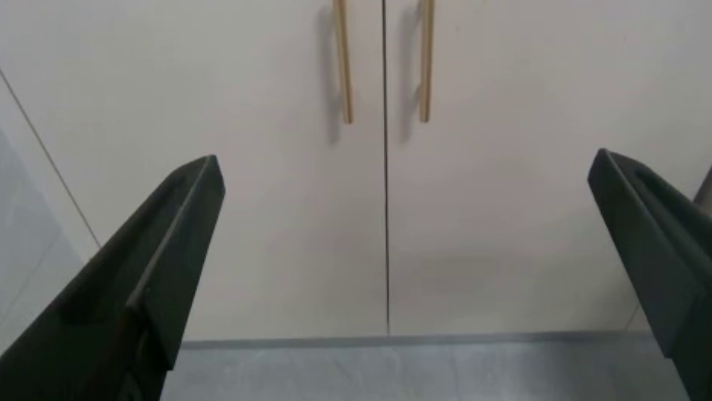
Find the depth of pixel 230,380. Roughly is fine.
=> Roughly 91 cm.
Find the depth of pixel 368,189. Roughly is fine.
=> Roughly 60 cm.
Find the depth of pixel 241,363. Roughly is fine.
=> Roughly 93 cm.
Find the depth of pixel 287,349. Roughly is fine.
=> Roughly 95 cm.
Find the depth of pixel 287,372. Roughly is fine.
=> Roughly 92 cm.
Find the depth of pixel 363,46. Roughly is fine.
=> Roughly 47 cm.
